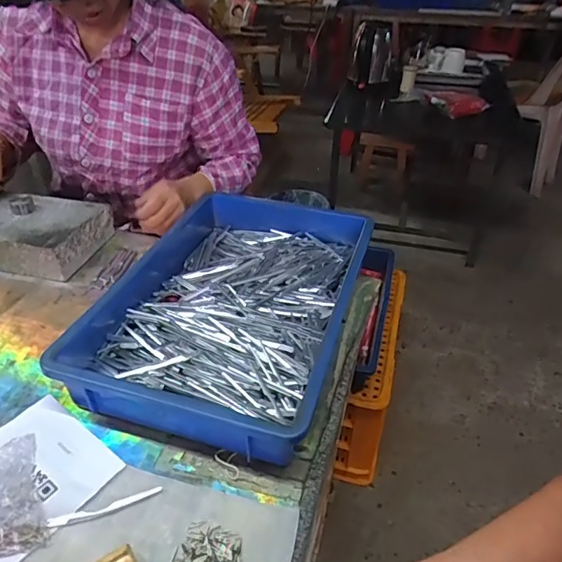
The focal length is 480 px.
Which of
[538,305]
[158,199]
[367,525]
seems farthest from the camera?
[538,305]

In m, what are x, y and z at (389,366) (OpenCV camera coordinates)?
(0.217, 0.170, 0.967)

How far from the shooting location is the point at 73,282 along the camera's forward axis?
723 millimetres

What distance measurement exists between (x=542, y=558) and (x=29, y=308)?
64.5cm

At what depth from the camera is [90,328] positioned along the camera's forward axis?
59.1 centimetres

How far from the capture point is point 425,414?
1173 mm

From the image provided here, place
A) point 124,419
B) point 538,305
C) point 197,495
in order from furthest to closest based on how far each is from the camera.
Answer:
1. point 538,305
2. point 124,419
3. point 197,495

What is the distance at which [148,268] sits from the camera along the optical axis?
716 millimetres

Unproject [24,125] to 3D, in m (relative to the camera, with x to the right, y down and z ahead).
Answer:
(-0.480, -0.291, 0.905)

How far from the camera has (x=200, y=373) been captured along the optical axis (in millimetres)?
535

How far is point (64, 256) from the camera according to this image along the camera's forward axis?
0.721m

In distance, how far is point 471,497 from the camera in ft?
3.328

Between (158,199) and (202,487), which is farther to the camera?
(158,199)

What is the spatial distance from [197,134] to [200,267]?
10.79 inches

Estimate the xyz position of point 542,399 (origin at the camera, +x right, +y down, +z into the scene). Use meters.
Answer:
(0.631, 0.287, 1.169)

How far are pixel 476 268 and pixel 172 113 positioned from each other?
1.122m

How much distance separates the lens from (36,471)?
47.3 cm

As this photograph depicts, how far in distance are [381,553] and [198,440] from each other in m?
0.616

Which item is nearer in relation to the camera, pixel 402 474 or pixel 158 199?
pixel 158 199

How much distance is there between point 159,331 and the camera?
1.946ft

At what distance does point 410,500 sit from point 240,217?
69.0cm

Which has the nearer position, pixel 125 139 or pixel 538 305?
pixel 125 139

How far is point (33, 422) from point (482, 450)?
95.7 cm
